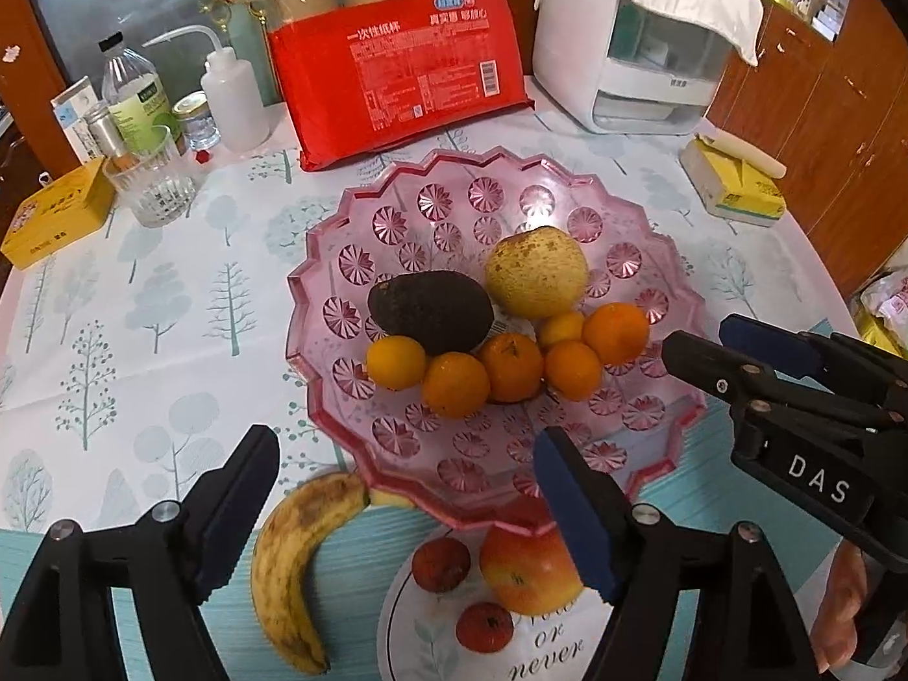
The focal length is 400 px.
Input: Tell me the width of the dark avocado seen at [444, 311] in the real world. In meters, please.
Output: Close to 0.051 m.
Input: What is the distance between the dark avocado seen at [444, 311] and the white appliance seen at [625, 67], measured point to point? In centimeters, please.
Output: About 35.7 cm, straight-line.
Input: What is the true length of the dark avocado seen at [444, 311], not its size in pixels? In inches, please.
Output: I'd put the dark avocado seen at [444, 311] at 3.0 in.
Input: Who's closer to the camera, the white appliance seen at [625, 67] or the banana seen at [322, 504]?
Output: Going with the banana.
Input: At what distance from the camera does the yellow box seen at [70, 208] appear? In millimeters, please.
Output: The camera is 335 mm from the yellow box seen at [70, 208].
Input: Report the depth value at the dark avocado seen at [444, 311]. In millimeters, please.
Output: 236 mm from the camera.
